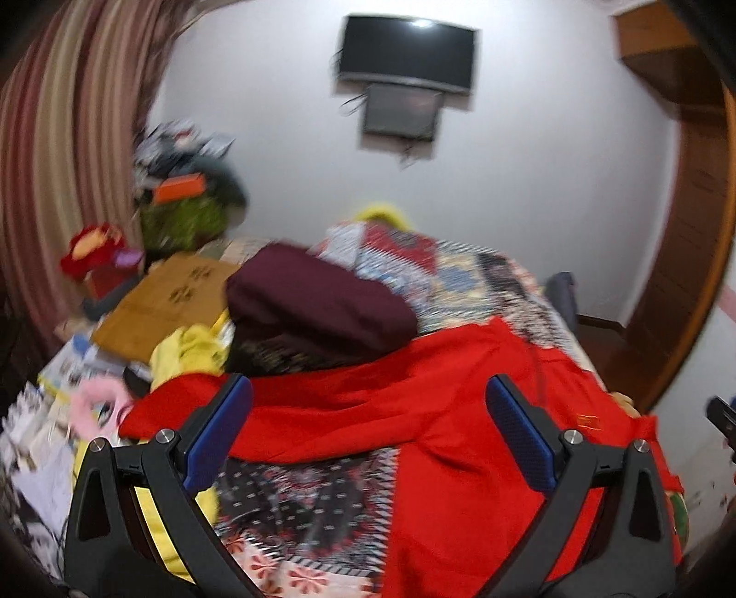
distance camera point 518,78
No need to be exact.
Roughly 1.05 m.
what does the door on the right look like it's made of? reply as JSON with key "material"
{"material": "wood"}
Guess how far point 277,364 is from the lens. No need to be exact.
Estimated at 0.34 m.
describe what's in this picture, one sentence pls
A gripper's two blue-padded jaws reach over a bed with a red garment spread across patterned bedding, next to a dark maroon bundle and lots of clutter, with a TV mounted on the white wall behind.
